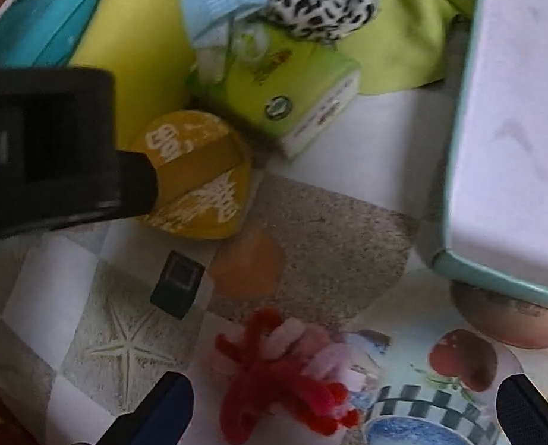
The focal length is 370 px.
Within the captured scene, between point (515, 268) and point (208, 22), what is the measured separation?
0.141 metres

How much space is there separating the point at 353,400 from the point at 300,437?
24 millimetres

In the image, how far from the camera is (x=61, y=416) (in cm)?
13.9

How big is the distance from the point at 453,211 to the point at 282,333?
0.077 meters

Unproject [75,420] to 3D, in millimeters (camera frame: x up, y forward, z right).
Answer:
(-87, 136, -99)

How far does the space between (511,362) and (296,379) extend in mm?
78

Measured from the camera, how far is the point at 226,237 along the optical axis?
0.144 m

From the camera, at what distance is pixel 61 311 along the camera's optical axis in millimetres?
157

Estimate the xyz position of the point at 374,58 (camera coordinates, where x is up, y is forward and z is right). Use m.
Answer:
(0.076, 0.149, 0.042)

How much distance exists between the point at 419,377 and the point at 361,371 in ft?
0.068

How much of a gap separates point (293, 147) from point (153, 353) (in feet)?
0.325

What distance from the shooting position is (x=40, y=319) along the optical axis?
0.524 ft

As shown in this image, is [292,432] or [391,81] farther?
[391,81]

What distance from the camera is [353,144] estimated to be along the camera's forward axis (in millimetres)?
144

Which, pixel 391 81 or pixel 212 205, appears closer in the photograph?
pixel 212 205

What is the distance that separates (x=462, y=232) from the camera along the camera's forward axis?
0.119 metres

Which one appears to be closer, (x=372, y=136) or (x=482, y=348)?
(x=482, y=348)

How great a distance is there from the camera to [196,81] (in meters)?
0.143

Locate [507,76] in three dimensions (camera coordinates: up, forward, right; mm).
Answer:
(71, 133, 102)

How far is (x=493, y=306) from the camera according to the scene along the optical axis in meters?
0.110

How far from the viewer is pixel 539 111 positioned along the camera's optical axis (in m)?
0.125
